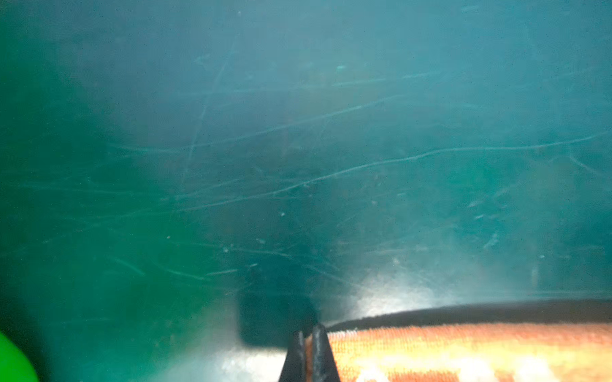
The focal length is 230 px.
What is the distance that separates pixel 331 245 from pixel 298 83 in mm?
61

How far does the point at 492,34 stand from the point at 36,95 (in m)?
0.174

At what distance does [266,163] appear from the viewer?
90mm

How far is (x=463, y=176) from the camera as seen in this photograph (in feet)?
0.298

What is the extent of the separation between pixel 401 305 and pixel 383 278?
0.045 ft

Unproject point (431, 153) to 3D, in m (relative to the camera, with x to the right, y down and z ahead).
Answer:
(0.050, -0.013, 0.090)

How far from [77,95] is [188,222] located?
6.1 centimetres

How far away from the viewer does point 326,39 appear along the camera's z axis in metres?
0.087

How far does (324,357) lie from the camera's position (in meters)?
0.072

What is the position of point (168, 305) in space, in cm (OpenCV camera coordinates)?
(-5.8, 4.5, 9.4)

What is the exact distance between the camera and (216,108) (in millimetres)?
89

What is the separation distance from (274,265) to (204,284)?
3.0 cm

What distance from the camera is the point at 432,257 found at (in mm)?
93

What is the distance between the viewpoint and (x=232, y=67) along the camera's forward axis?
0.088 m

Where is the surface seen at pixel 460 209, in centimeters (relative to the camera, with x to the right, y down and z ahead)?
(6.3, 0.7, 9.2)

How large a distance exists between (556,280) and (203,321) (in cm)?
15.0

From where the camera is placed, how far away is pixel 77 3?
86 mm

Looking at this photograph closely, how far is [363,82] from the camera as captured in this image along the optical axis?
0.088 metres
